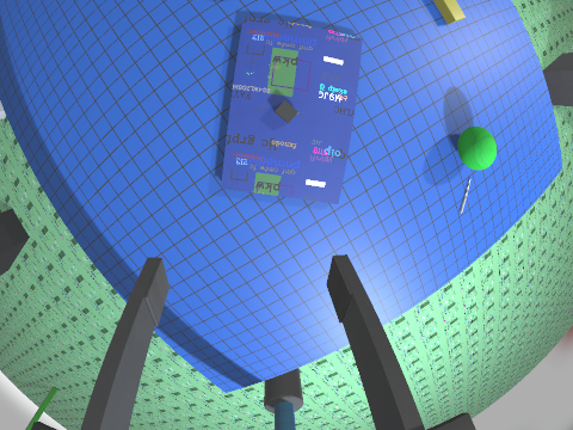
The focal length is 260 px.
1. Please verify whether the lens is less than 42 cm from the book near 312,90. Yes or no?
Yes
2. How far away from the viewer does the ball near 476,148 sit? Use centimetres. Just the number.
29.4
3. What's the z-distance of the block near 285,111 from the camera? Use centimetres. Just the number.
28.9
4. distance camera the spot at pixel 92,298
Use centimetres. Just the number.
112.1
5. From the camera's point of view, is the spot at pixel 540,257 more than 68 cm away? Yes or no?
Yes
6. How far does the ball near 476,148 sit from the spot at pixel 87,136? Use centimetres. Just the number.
56.7
